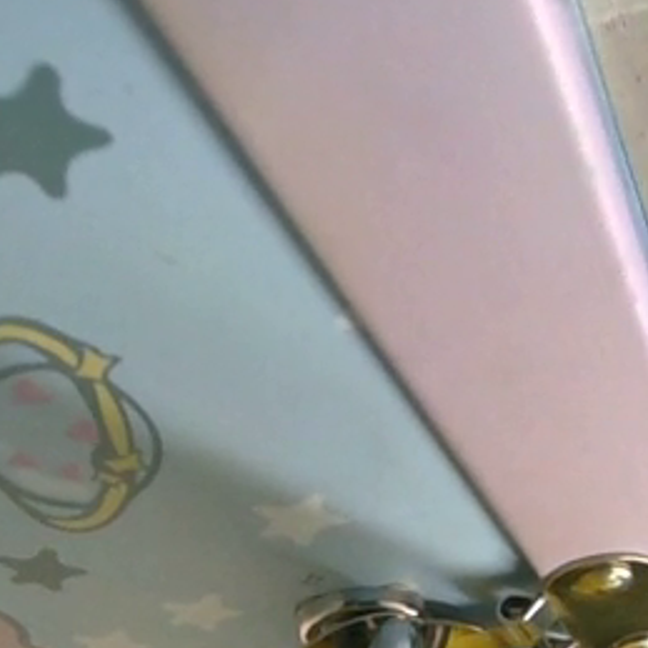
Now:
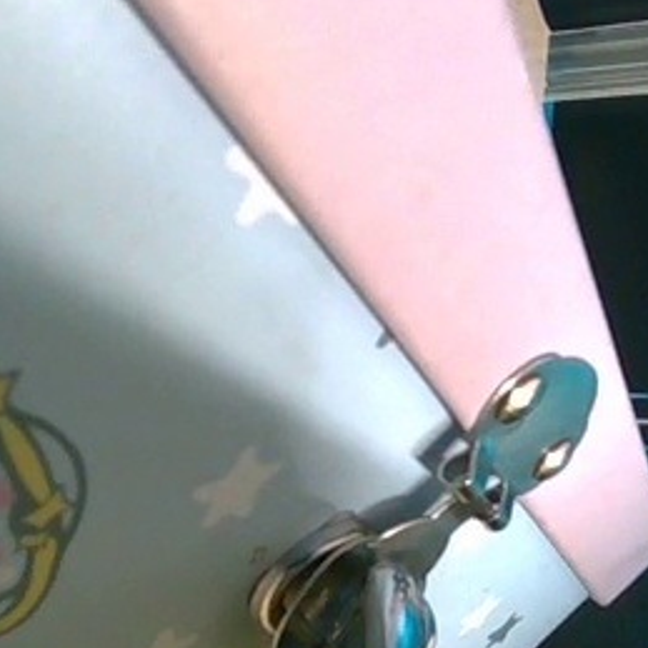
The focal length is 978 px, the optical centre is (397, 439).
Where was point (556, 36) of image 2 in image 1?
out of view
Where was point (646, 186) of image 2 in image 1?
out of view
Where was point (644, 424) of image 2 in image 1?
out of view
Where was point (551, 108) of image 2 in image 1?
out of view
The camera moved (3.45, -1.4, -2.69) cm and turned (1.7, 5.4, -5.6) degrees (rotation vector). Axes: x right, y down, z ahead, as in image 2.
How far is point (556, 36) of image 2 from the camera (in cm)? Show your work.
Same point in image 1: out of view, so can't triangulate
Estimated depth ~ 71.6 cm
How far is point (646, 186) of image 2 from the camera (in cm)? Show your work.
Same point in image 1: out of view, so can't triangulate
Estimated depth ~ 71.1 cm
